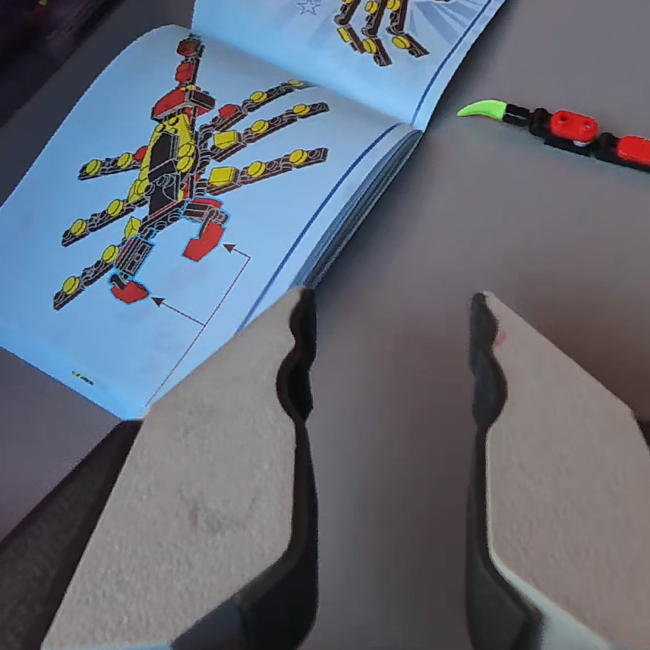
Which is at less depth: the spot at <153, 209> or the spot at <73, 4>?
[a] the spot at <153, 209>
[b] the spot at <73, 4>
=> [a] the spot at <153, 209>
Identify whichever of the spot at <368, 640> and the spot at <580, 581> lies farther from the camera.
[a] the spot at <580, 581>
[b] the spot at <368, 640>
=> [b] the spot at <368, 640>
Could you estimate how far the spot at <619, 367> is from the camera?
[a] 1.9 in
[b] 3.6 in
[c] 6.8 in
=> [c] 6.8 in
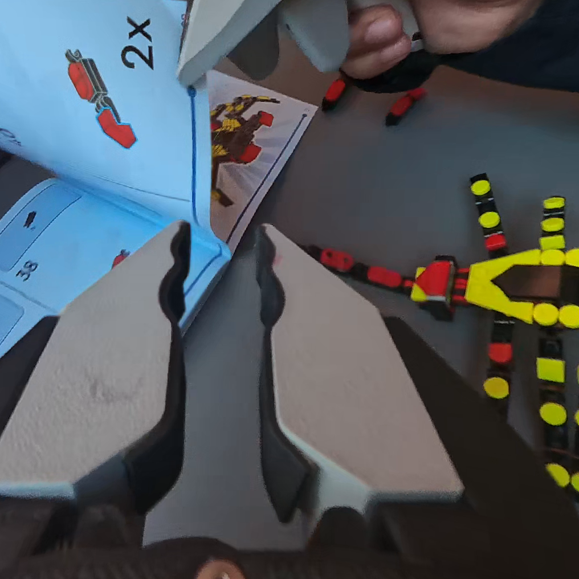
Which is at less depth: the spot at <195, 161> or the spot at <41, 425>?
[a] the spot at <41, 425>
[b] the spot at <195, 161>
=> [a] the spot at <41, 425>
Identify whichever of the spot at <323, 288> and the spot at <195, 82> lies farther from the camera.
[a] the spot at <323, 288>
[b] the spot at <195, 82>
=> [b] the spot at <195, 82>
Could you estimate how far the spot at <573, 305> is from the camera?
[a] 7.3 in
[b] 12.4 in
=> [a] 7.3 in
